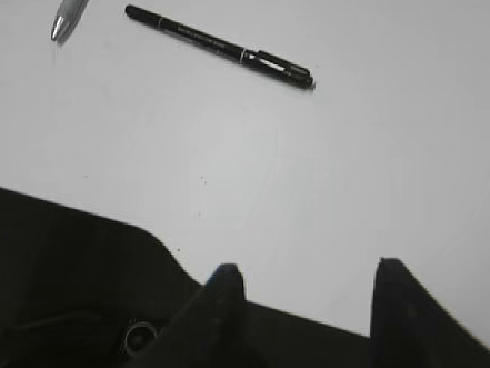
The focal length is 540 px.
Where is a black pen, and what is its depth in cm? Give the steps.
Position in the image: (219, 47)
Edge pixels: (126, 7), (314, 82)
Size in pixels = √((314 - 126)² + (82 - 7)²) = 202 px
Physical size ≈ 13.9 cm
Depth = focal length · physical size / size in pixels = 540 · 13.9 / 202 = 37.2 cm
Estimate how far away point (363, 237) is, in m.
0.333
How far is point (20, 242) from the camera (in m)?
1.054
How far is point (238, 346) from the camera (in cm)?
10.9
